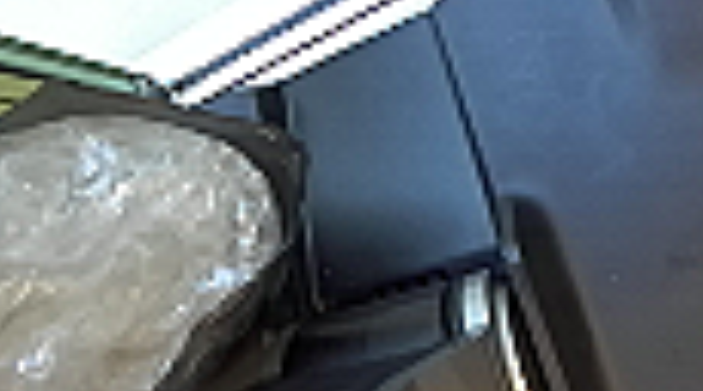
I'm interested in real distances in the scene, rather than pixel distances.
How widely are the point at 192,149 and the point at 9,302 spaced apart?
0.12 m

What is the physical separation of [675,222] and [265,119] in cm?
38.1

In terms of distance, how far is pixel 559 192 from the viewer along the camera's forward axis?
0.40 metres

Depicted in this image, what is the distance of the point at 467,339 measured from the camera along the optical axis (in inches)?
12.75

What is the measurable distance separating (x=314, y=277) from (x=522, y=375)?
0.747ft

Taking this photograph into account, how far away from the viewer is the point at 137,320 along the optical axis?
1.028 ft

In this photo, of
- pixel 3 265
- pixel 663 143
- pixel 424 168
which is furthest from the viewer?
pixel 424 168

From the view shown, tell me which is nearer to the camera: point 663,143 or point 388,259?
point 663,143

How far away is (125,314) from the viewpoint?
31.1 cm

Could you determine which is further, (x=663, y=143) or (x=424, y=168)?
(x=424, y=168)

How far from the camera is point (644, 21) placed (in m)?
0.39

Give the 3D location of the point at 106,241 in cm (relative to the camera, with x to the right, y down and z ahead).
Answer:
(-13.4, 2.5, 31.1)

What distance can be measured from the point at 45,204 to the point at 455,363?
254 mm

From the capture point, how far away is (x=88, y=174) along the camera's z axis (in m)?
0.31

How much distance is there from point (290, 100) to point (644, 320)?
37.6cm

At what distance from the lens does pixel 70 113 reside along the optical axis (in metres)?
0.32

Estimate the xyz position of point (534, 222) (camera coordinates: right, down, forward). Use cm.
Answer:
(13.4, 2.0, 40.0)

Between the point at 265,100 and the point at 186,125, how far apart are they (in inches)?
9.26

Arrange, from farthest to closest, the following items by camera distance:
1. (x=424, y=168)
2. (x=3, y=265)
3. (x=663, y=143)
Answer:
(x=424, y=168)
(x=663, y=143)
(x=3, y=265)

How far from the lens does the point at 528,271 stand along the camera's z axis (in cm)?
38.9

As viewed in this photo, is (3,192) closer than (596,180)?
Yes

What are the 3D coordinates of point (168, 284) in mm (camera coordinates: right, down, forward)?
(-105, 51, 325)

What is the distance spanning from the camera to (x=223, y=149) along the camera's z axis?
0.34 metres
